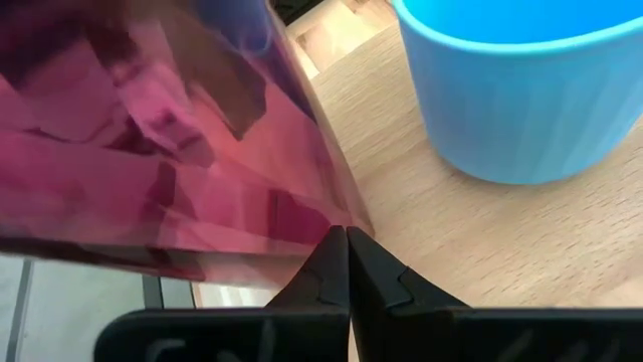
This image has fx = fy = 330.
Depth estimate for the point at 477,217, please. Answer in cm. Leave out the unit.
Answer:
15.1
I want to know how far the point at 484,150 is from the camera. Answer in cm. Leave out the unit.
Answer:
12.3
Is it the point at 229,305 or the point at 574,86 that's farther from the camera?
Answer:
point at 229,305
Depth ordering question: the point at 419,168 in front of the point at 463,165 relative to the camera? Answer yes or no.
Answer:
no
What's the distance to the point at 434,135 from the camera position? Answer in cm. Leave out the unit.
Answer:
14.6
